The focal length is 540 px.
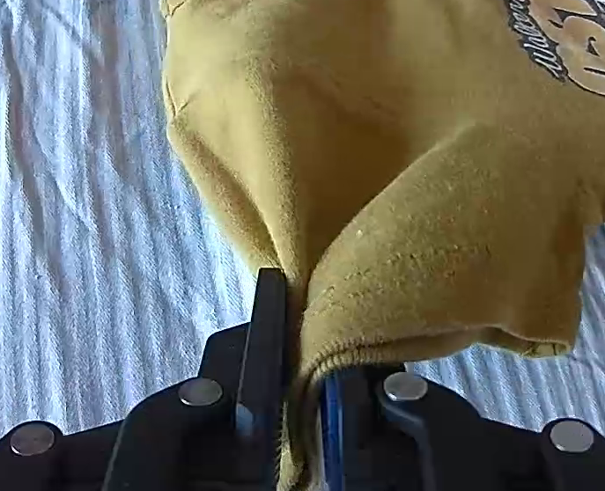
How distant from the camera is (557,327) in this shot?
5.60 inches

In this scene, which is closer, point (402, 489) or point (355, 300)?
point (402, 489)

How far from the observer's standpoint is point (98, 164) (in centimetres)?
19.2

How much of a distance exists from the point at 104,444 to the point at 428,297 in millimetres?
70

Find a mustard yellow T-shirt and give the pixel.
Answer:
[390,76]

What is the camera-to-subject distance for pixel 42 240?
0.581ft

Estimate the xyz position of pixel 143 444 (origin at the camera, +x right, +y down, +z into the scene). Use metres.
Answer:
(-0.022, 0.029, 0.072)

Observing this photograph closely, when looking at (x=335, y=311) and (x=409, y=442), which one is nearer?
(x=409, y=442)

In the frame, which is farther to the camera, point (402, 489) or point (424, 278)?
point (424, 278)

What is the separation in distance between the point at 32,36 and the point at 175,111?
0.10 m

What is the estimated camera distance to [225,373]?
0.09m

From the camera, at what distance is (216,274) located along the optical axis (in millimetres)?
182

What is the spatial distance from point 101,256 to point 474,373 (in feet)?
0.44

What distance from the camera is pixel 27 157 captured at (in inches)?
7.44

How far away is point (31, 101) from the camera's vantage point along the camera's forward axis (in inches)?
7.84

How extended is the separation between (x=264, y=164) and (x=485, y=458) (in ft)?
0.34

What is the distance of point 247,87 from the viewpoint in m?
0.16

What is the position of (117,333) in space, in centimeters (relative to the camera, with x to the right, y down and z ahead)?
(-5.9, 3.0, 16.8)
